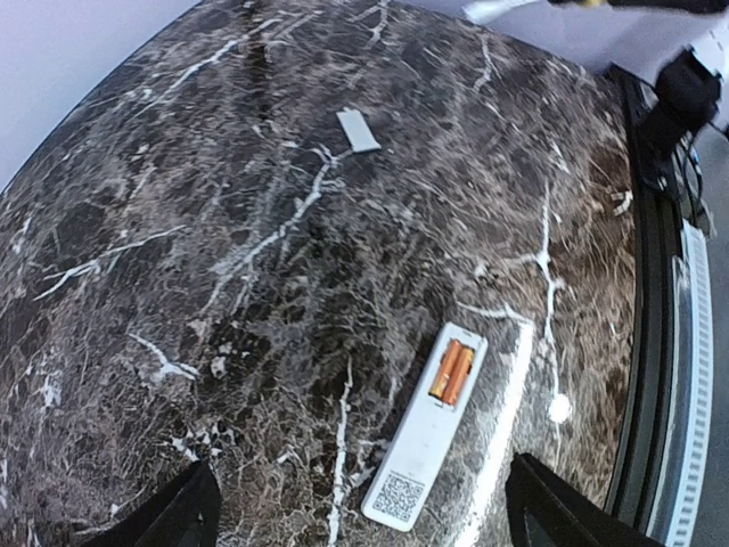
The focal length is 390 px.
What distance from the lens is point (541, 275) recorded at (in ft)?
1.06

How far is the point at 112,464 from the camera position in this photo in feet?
0.76

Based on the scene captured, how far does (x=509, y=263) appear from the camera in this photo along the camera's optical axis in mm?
327

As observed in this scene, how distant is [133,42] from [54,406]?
0.53 m

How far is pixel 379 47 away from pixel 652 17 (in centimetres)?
47.9

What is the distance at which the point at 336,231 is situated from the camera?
330mm

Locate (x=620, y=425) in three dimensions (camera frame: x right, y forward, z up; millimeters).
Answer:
(227, 265, -129)

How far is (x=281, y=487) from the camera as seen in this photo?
0.786 ft

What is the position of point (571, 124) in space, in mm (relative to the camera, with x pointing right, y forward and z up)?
(277, 424, 193)

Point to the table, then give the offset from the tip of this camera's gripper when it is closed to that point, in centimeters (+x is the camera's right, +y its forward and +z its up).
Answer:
(171, 229), offset (-16.7, 23.0, 9.5)

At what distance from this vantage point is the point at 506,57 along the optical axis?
48.0 cm

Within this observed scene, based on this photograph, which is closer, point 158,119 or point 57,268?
point 57,268

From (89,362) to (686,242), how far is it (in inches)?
25.08

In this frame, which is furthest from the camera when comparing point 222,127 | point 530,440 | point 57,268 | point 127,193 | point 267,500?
point 222,127

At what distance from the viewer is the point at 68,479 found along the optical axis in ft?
0.73

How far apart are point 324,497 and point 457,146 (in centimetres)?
34.7

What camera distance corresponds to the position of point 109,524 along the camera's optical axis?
21.1cm

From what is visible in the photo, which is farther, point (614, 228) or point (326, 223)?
point (614, 228)
